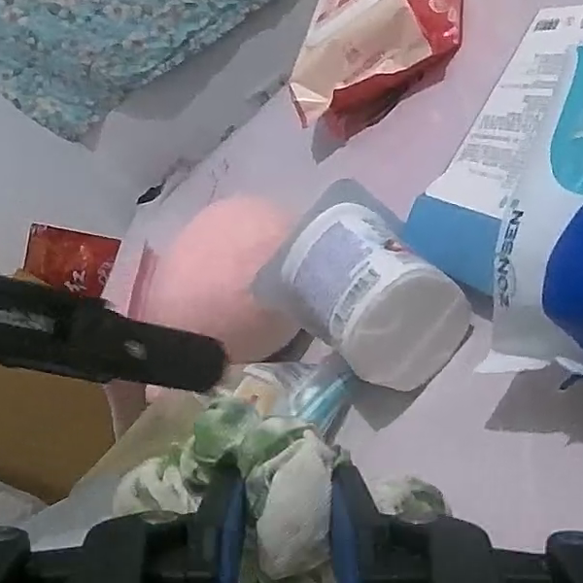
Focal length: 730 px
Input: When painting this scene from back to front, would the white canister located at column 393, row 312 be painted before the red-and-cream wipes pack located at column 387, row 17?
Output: no
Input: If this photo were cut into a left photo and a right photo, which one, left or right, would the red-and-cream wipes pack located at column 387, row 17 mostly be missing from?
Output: left
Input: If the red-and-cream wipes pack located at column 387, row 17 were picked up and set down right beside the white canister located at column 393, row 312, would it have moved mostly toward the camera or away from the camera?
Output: toward the camera
